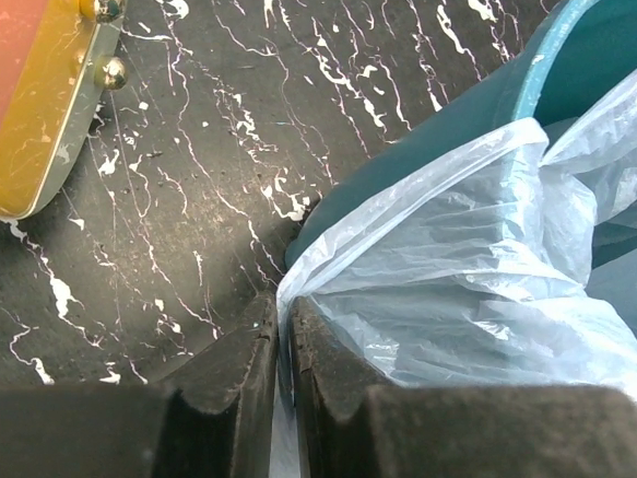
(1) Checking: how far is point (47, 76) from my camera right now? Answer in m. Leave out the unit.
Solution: 0.204
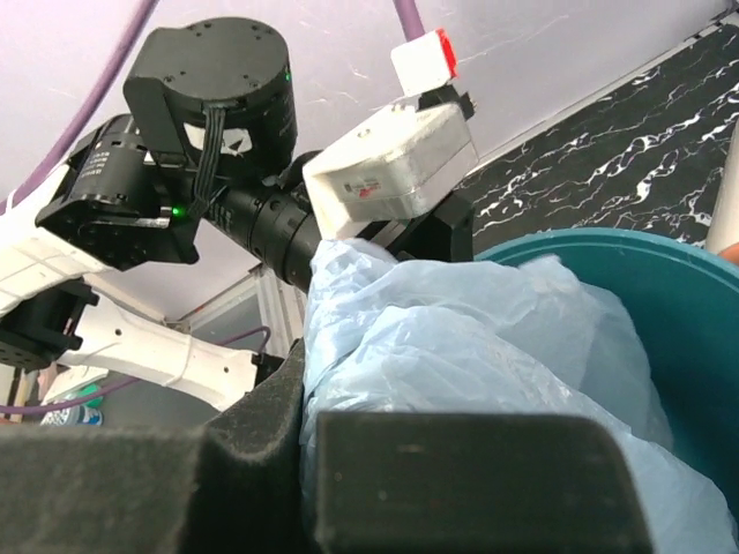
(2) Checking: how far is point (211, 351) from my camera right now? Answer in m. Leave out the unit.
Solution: 0.541
